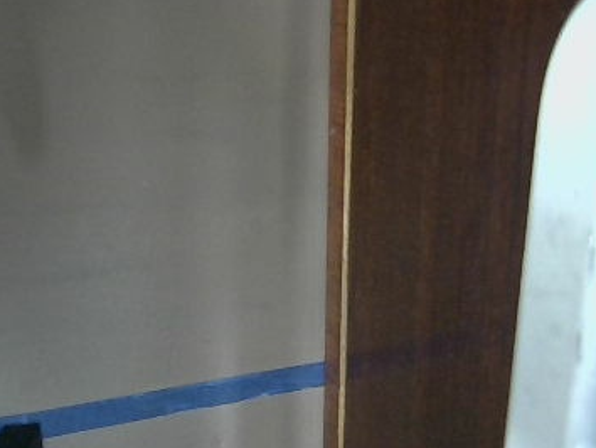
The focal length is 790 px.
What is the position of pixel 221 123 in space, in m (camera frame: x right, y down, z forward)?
(-0.025, -0.033, 0.259)

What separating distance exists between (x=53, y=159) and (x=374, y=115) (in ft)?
0.329

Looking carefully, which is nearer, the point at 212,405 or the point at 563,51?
the point at 563,51

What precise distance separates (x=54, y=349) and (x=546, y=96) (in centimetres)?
18.5

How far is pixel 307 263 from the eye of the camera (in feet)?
0.959

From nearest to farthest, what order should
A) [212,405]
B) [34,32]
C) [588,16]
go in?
[588,16]
[34,32]
[212,405]

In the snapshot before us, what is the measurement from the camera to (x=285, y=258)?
28.8 centimetres

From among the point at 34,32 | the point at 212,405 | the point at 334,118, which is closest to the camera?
the point at 34,32

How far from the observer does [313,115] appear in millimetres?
274

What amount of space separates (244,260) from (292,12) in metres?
0.088

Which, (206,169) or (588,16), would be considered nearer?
(588,16)

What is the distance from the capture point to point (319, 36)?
0.264 m

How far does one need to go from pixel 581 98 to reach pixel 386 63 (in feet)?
0.367

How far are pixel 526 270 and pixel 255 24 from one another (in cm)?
14.5

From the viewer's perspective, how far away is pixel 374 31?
0.775ft

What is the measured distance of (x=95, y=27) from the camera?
0.230m

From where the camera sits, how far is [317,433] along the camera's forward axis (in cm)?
32.3

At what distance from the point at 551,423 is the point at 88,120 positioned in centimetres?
16.2

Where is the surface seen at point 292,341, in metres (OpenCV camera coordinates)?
(-0.003, 0.044, 0.301)

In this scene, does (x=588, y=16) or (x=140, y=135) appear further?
(x=140, y=135)

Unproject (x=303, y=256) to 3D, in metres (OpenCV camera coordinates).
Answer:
(0.002, 0.012, 0.291)

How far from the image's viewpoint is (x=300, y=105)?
270 millimetres

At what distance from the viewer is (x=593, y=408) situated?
0.417ft
